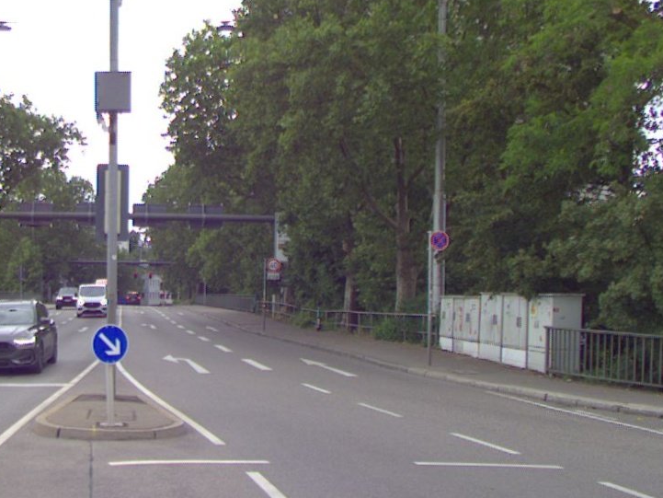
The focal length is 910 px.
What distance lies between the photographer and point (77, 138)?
49.1 m

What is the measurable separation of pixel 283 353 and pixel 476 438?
13.4m

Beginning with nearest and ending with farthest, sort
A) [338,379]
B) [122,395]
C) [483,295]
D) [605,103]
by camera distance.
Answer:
[122,395]
[338,379]
[605,103]
[483,295]

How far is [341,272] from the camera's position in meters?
39.5

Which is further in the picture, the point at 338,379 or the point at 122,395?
the point at 338,379

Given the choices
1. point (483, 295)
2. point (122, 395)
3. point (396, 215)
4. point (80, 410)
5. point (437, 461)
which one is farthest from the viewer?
point (396, 215)

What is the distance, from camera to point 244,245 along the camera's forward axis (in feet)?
214

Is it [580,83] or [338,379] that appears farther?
[580,83]

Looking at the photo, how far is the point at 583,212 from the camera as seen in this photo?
21.8 metres

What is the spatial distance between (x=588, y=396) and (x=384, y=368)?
16.6 feet

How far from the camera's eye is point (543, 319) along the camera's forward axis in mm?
20879

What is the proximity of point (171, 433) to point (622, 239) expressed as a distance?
37.4ft

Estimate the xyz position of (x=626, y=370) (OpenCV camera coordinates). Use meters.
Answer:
(5.34, 2.22, 18.61)

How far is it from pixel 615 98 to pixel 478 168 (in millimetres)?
5131

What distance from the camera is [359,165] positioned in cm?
3044

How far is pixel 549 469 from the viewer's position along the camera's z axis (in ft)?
29.5

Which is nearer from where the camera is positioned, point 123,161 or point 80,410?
point 80,410

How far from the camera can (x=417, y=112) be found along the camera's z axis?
26252 mm

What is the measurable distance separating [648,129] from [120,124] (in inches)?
478

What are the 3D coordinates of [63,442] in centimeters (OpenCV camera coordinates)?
(-263, 185, 869)

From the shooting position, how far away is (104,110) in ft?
39.6

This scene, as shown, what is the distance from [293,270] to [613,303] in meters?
26.9

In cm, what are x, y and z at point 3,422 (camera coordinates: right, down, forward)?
(-368, 189, 979)
